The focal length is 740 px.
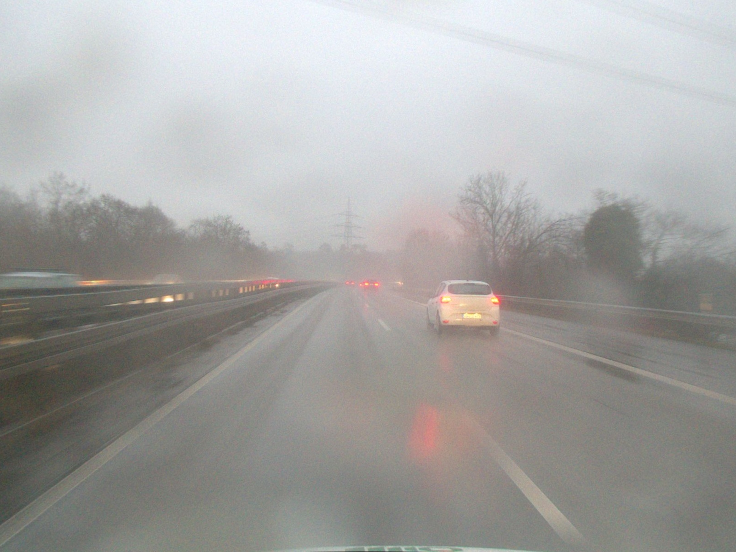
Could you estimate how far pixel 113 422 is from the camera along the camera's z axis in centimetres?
761

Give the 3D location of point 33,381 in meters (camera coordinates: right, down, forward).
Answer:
(-3.75, 1.12, 8.33)

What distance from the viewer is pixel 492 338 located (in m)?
19.3

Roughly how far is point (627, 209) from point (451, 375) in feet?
68.3

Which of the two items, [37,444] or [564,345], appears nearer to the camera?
[37,444]

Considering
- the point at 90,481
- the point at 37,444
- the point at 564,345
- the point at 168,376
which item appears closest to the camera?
the point at 90,481

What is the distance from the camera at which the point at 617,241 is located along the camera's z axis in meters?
36.0

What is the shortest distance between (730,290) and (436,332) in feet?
26.0

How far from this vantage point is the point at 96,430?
7119 mm

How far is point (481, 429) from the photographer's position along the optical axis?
7.66m

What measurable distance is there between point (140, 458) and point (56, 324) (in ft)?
21.4

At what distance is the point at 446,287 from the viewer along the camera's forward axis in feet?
64.5

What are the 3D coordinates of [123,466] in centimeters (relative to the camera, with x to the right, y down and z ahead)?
(-202, 150, 613)

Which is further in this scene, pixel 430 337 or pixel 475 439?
pixel 430 337

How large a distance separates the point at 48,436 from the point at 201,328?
10.6 metres

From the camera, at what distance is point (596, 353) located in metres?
15.8

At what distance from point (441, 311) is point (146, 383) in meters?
10.4

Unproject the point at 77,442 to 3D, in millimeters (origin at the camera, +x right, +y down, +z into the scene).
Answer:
(-2689, 1463, 6864)

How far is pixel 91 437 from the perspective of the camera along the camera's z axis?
22.4 feet

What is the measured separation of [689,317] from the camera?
20.2m

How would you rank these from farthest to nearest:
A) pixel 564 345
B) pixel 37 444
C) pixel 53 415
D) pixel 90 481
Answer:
pixel 564 345 > pixel 53 415 > pixel 37 444 > pixel 90 481

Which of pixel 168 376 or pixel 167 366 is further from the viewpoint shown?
pixel 167 366

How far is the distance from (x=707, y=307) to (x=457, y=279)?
6750 mm
